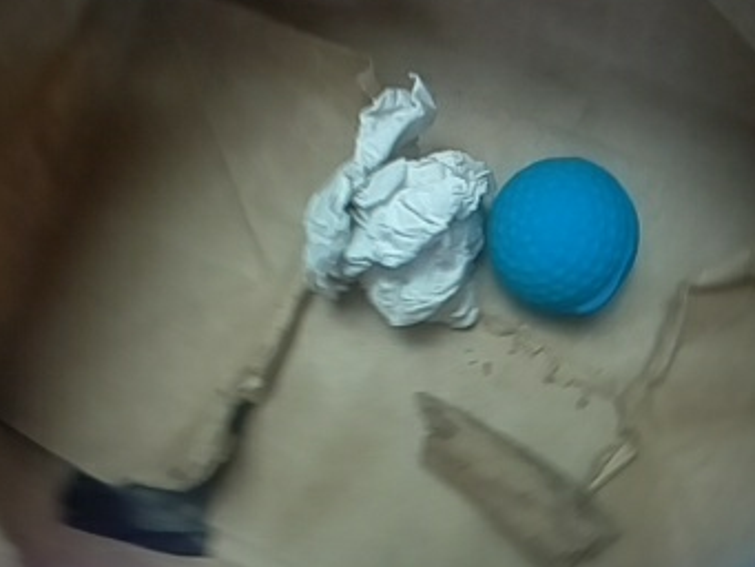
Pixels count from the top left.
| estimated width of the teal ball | 0.038 metres. |
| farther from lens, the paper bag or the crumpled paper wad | The paper bag. |
